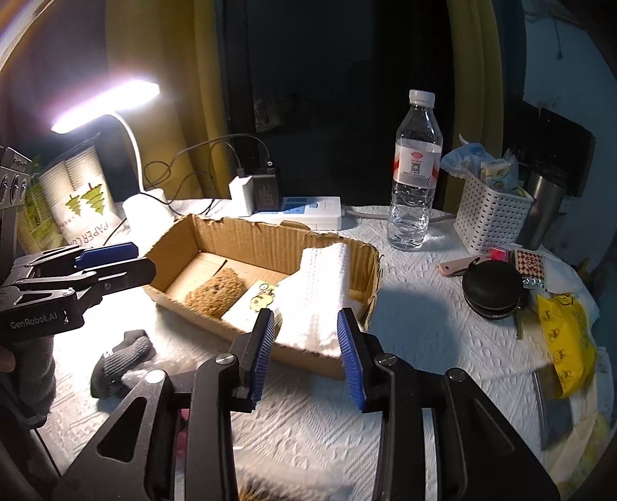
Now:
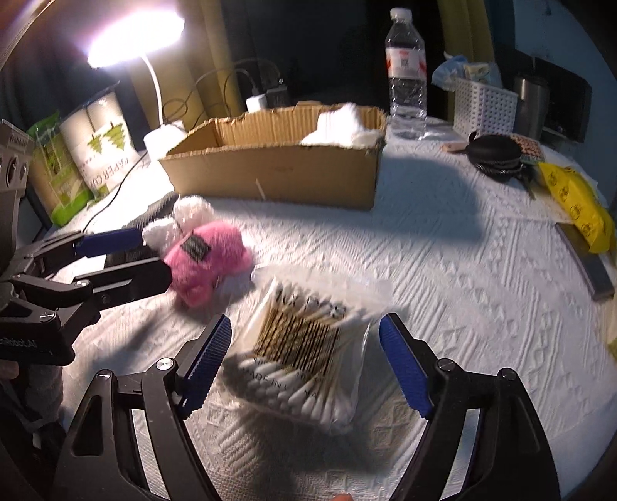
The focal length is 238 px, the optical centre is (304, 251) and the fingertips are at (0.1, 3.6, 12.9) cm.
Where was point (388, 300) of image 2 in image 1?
[339, 478]
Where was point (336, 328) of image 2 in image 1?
out of view
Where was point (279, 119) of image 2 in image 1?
[260, 234]
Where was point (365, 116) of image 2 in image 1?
[356, 252]
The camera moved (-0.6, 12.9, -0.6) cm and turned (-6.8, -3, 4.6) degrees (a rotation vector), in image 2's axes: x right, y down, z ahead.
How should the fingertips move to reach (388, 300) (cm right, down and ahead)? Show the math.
Same point in image 1: (339, 478)
Lens distortion: too large to triangulate
Estimated depth ≈ 14.5 cm
Right of the camera ≈ 5.4 cm
Down from the camera ≈ 3.2 cm
Offset = (right, down, depth) - fingertips = (5.4, 3.2, 14.5) - (0.1, 3.6, 12.9) = (5.3, -0.4, 1.6) cm
Would closing now pinch that exact spot? no
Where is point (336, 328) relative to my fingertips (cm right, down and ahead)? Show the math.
Same point in image 1: out of view, so can't triangulate
Estimated depth ≈ 11.0 cm
Right of the camera = (x - centre x) * depth / focal length = (336 - 304) * 11.0 / 238 = 1.5 cm
Down from the camera = (y - centre y) * depth / focal length = (328 - 251) * 11.0 / 238 = 3.6 cm
Offset = (right, down, depth) - fingertips = (1.5, 3.6, 11.0) - (0.1, 3.6, 12.9) = (1.4, 0.0, -1.9) cm
Would closing now pinch that exact spot? yes
